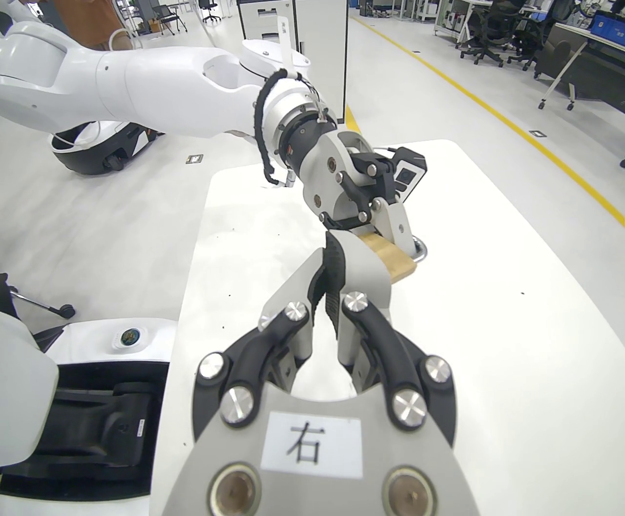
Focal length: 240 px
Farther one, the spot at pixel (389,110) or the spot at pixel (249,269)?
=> The spot at pixel (389,110).
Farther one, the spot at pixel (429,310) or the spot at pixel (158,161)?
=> The spot at pixel (158,161).
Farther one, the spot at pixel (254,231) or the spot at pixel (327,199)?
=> The spot at pixel (254,231).
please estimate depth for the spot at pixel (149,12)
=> 402.2 cm.
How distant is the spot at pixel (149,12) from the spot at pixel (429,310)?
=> 692.0 cm.
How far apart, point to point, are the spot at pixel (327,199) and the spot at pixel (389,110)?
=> 277.1 cm.
